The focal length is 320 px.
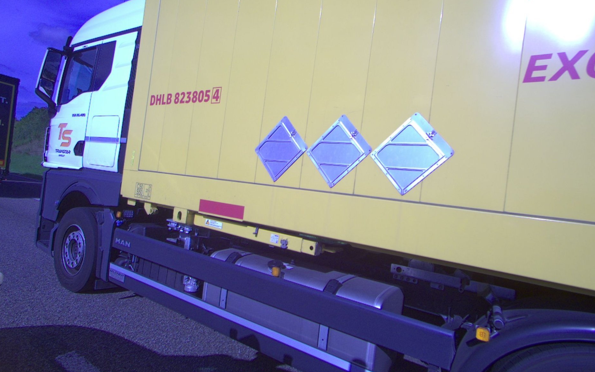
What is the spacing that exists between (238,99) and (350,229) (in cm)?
136

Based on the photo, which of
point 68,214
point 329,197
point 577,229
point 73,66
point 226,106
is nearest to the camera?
point 577,229

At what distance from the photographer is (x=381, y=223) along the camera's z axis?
189 centimetres

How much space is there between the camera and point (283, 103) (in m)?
2.32

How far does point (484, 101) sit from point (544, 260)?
808 millimetres

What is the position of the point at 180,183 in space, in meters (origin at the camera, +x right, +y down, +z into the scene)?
(-1.06, -0.02, 2.85)

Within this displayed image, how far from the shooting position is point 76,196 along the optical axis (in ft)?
13.6

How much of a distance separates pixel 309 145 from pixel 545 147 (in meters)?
1.30

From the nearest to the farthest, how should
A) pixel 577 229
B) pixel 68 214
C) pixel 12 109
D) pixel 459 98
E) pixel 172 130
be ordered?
1. pixel 577 229
2. pixel 459 98
3. pixel 172 130
4. pixel 68 214
5. pixel 12 109

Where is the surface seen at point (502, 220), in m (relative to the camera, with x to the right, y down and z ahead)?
(1.03, 0.17, 1.59)

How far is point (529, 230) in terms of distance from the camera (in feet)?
4.99

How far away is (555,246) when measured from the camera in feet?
4.79

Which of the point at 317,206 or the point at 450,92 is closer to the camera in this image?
the point at 450,92

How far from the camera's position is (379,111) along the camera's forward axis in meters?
1.96

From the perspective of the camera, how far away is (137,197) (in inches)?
125

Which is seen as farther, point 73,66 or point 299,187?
point 73,66

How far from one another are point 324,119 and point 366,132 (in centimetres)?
31

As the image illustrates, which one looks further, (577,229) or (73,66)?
(73,66)

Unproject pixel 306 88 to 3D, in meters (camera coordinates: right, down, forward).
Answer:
(0.06, -0.66, 2.24)

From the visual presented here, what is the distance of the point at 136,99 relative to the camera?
3330 millimetres

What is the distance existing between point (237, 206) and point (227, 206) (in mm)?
111

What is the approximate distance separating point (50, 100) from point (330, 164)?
4.31 meters

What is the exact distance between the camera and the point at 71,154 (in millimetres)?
4054
